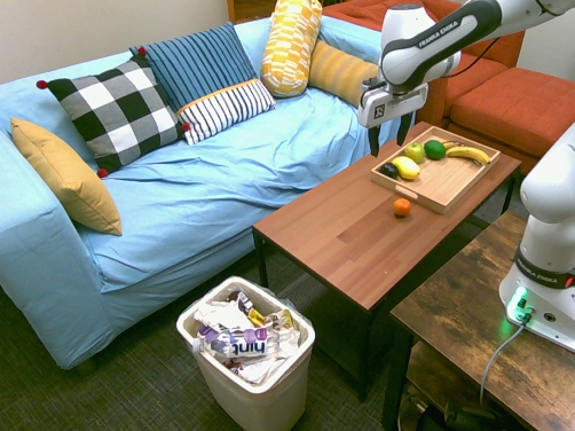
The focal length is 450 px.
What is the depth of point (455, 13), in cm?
75.9
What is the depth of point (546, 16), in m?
0.726
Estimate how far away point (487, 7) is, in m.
0.725
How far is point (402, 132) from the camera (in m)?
1.136
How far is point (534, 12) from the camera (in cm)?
71.6
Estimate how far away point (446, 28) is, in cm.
77.3
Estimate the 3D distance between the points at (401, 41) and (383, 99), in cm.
18.4
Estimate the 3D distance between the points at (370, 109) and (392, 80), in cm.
13.6
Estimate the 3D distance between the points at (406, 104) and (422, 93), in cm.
5.4
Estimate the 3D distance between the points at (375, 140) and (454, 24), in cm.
37.6
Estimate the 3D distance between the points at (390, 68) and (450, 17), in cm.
14.7
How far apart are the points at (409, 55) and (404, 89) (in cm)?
7.2
